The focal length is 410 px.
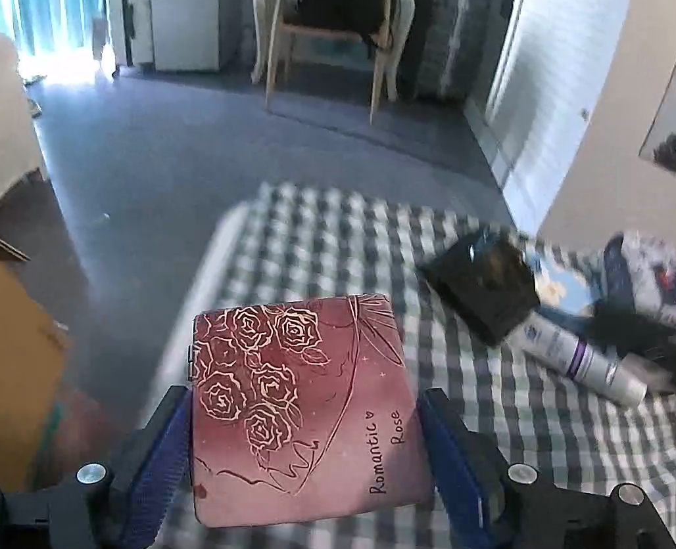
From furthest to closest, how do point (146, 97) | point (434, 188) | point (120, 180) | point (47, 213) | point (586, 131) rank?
point (146, 97) → point (434, 188) → point (120, 180) → point (47, 213) → point (586, 131)

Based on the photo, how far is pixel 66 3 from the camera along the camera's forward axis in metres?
1.930

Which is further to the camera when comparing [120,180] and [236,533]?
[120,180]

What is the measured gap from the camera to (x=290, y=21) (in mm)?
1370

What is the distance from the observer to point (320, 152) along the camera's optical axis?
1452mm

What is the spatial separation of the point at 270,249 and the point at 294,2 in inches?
57.78

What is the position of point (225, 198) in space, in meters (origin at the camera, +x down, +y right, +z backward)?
(-0.235, -0.341, -1.197)

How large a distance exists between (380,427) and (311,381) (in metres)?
0.024

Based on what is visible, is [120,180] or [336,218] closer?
[336,218]

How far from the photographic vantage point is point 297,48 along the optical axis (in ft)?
7.102

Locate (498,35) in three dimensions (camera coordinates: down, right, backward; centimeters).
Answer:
(-119.3, 82.1, -165.9)

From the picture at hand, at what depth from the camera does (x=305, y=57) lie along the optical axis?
2.200 metres

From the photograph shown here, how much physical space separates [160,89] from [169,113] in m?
0.351

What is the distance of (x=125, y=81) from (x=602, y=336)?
2.490m

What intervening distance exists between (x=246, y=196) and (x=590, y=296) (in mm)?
1081

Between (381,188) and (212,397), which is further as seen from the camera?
(381,188)

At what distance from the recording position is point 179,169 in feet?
4.216

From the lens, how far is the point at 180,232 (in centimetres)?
107.2

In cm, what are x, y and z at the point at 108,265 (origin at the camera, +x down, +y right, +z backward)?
(-2.8, -60.5, -95.3)

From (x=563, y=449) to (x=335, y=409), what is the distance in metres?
0.175

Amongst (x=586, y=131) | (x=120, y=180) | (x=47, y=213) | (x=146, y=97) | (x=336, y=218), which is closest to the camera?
(x=336, y=218)

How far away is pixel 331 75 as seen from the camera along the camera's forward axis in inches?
82.72

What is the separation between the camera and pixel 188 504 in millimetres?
151
